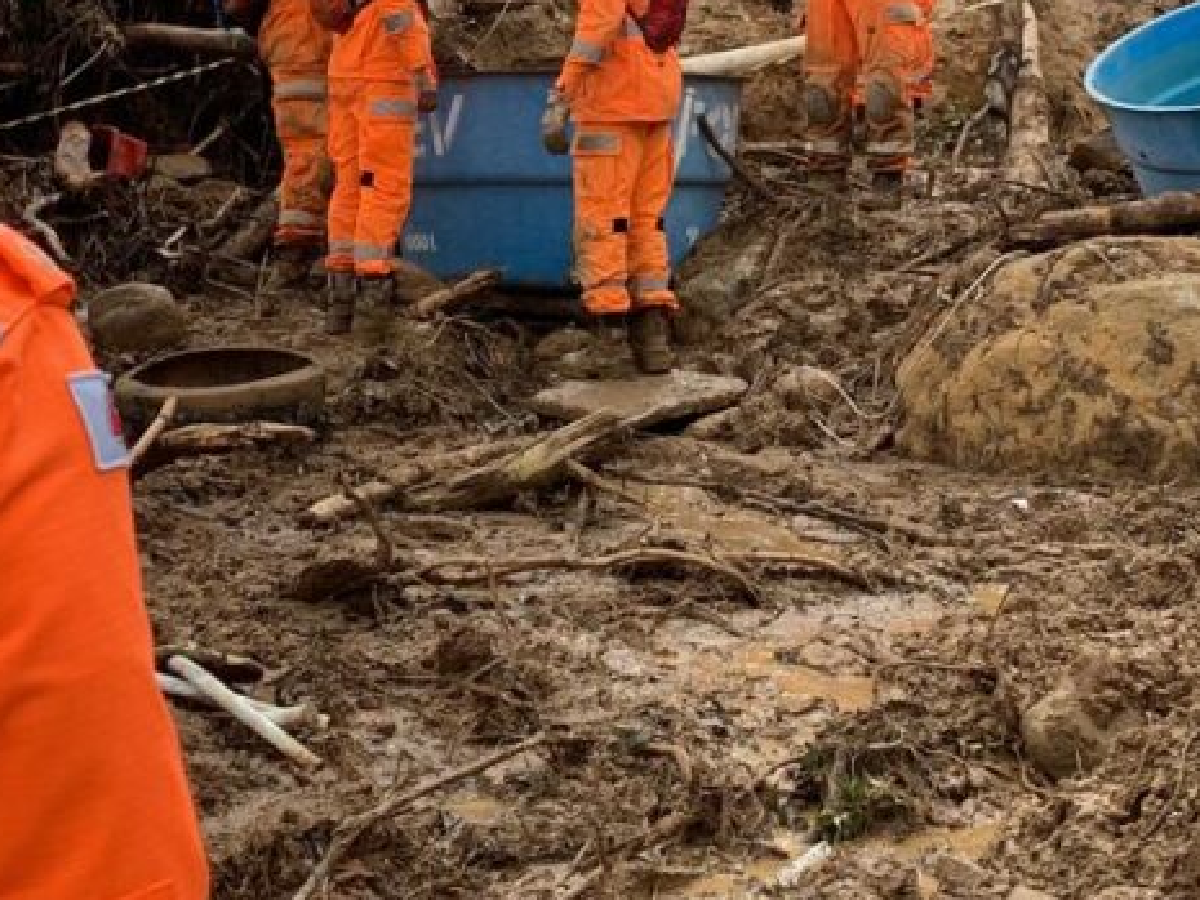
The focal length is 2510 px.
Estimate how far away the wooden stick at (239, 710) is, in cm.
541.6
